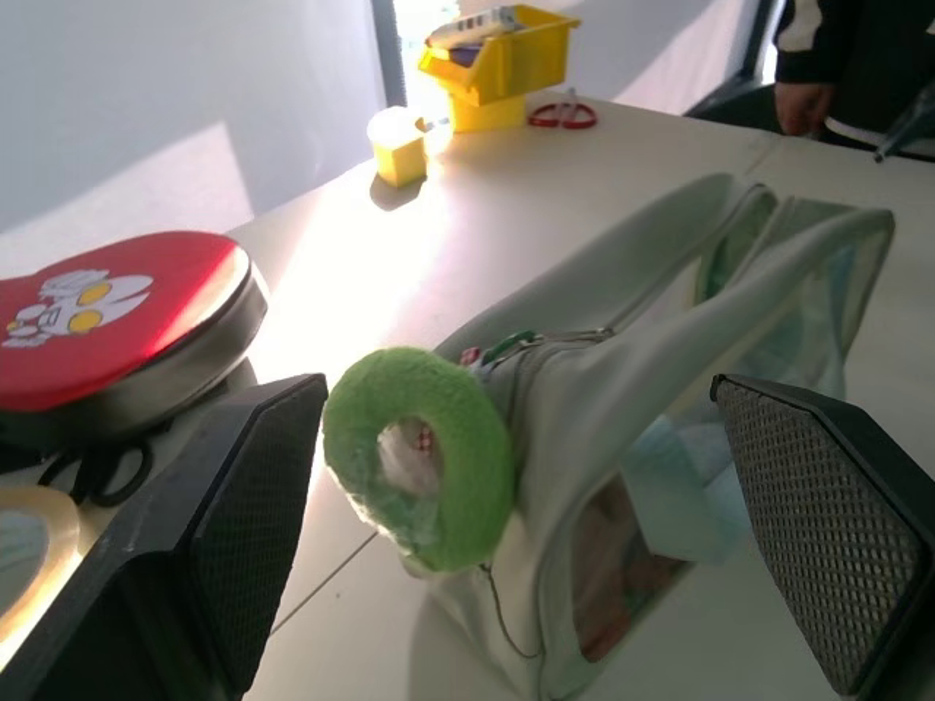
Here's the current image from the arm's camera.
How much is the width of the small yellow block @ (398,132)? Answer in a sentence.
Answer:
I'd put it at 5.4 centimeters.
